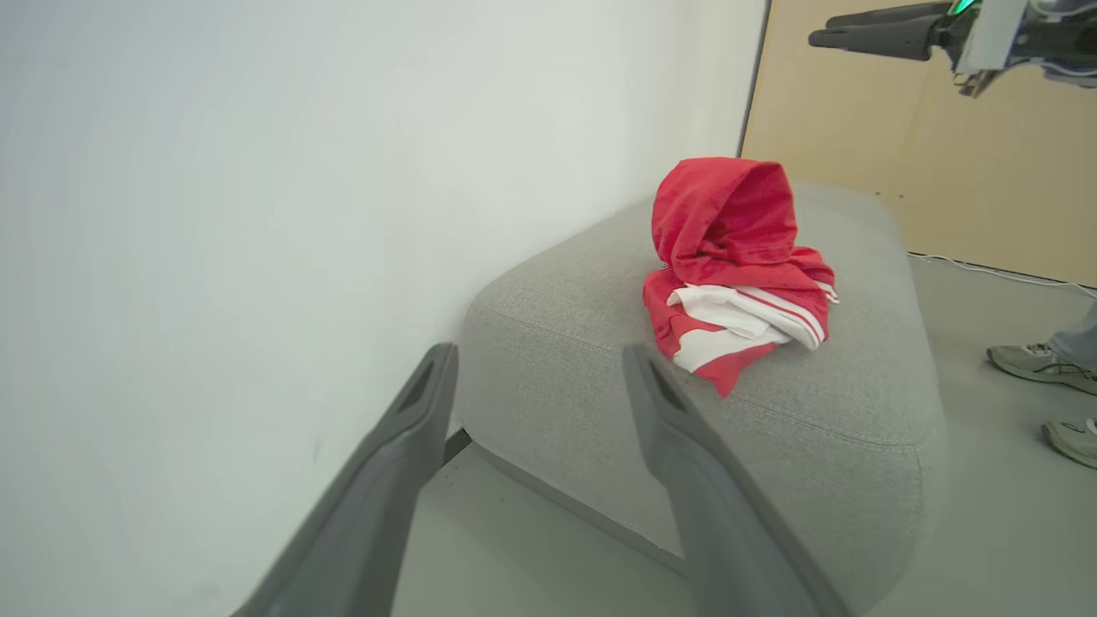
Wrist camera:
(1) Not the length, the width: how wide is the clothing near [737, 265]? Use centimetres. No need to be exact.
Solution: Something like 16 cm.
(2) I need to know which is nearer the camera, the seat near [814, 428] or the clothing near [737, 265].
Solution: The closer one is the seat.
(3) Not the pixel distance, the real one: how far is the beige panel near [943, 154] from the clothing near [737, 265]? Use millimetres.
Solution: About 1611 mm apart.
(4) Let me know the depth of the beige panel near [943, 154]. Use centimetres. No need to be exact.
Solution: It's 140 cm away.
